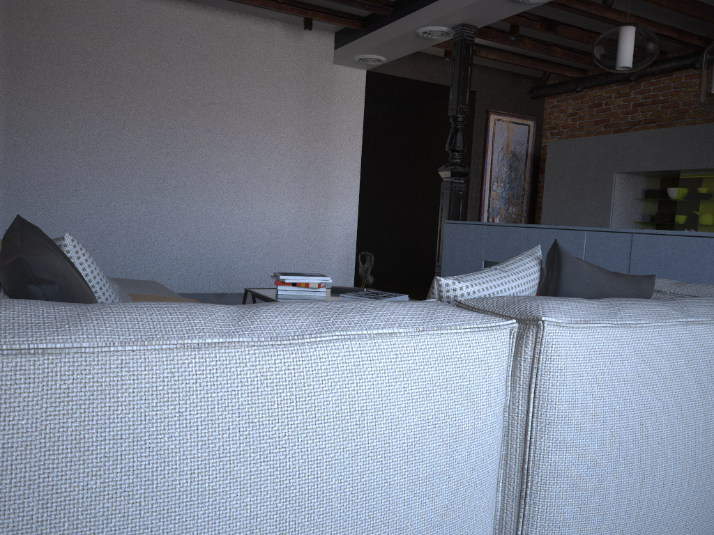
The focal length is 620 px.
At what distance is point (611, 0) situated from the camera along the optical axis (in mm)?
4628

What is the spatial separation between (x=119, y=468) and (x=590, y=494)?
861mm

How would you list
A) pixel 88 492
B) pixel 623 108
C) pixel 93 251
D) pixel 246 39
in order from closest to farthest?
pixel 88 492 → pixel 93 251 → pixel 246 39 → pixel 623 108

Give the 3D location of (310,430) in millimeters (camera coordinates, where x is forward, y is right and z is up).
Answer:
(883, -66, -228)

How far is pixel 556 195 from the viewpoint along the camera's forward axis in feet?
22.3

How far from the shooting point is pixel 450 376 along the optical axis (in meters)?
1.02

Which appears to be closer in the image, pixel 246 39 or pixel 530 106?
pixel 246 39

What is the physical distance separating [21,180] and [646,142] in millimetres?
5606

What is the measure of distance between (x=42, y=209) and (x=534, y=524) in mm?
5263

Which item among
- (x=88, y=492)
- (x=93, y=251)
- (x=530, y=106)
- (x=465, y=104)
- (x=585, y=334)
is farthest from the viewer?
(x=530, y=106)

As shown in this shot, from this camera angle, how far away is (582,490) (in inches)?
45.8

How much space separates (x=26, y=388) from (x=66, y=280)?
1.93ft

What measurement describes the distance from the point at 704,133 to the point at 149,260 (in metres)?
5.08

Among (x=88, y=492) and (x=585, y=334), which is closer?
(x=88, y=492)

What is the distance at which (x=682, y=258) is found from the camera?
3.04 metres

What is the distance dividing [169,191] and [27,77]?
58.0 inches

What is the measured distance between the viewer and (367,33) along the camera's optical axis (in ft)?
19.1

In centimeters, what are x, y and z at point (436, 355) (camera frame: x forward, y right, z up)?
(101, 13, -14)

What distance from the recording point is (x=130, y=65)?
18.2ft

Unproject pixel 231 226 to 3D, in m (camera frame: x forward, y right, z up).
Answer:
(6.13, -1.24, 0.44)

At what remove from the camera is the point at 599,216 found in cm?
628

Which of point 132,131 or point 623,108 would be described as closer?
point 132,131

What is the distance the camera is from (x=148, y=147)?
569 cm
